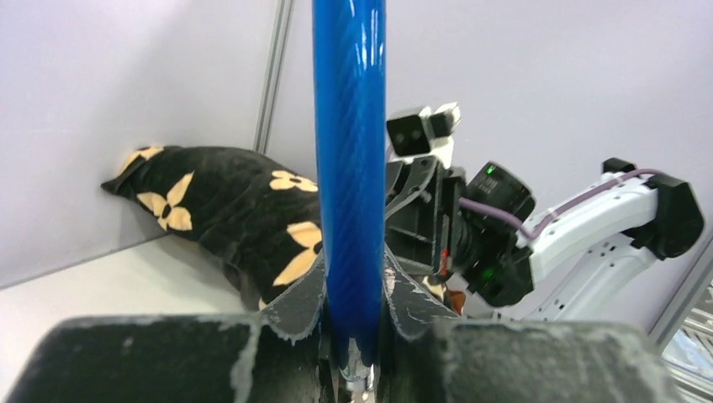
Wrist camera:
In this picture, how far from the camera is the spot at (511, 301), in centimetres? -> 39
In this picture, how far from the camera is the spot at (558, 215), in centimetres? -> 43
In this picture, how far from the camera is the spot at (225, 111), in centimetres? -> 88
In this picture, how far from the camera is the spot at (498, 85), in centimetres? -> 75
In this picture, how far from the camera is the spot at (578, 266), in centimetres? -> 50
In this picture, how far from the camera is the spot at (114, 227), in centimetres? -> 72
